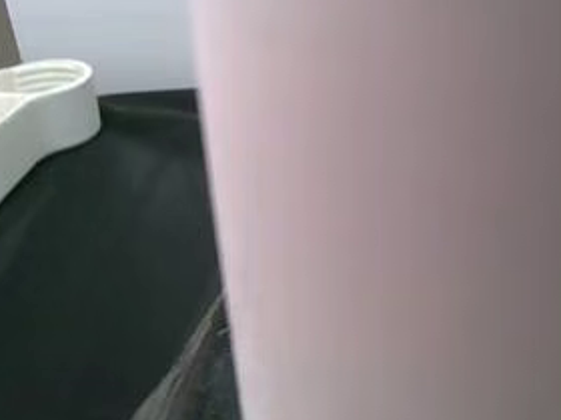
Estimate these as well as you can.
The estimated depth of the spot at pixel 429,103 from the camera is 0.053 m.
In this image, the depth of the spot at pixel 85,51 is roughly 0.555 m.
The image puts the spot at pixel 353,193 at a depth of 0.058 m.
